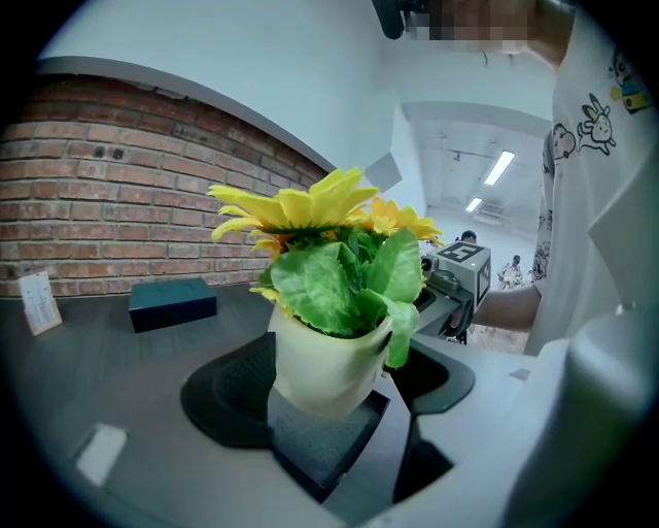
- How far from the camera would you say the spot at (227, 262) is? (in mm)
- 574 millimetres
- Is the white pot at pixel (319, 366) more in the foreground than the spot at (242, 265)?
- yes
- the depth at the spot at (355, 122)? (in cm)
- 76.8 centimetres
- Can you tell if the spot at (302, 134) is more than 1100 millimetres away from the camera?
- no
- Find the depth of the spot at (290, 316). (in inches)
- 2.8 inches
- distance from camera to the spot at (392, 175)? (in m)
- 0.998 metres
